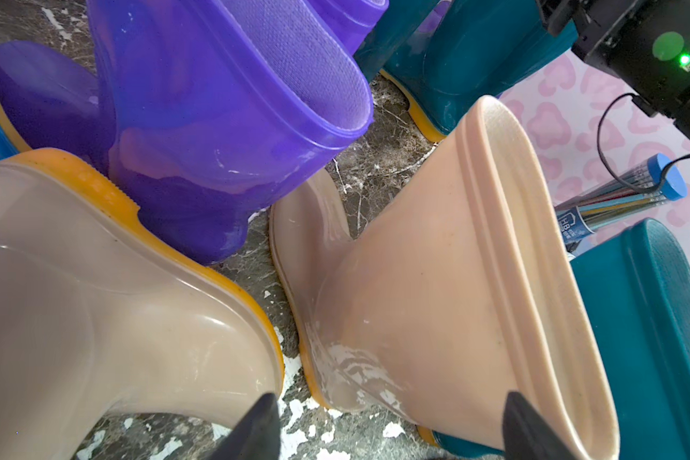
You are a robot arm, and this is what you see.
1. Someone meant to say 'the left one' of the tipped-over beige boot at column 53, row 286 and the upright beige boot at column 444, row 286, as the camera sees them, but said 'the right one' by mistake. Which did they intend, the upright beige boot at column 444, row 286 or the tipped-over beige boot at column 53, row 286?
the tipped-over beige boot
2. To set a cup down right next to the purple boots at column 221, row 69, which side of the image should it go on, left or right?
left
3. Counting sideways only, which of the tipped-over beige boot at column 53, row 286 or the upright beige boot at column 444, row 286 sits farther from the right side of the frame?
the tipped-over beige boot
